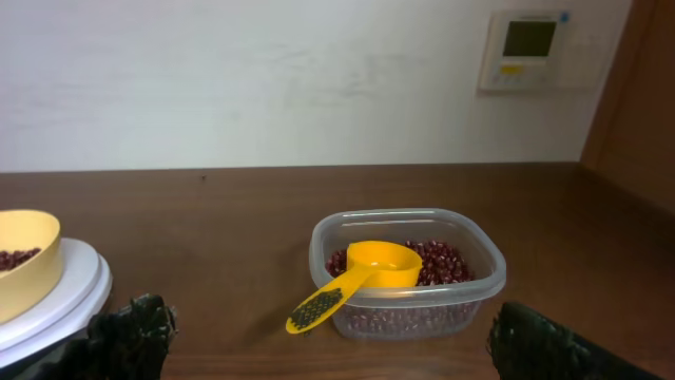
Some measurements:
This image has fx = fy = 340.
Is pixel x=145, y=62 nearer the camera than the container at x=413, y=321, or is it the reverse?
the container at x=413, y=321
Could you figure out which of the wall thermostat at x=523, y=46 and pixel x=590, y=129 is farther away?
pixel x=590, y=129
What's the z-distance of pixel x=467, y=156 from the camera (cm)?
65.4 centimeters
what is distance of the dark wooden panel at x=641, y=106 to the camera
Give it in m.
0.555 meters
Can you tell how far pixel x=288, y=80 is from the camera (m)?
0.561 meters
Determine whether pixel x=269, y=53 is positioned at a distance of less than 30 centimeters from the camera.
no
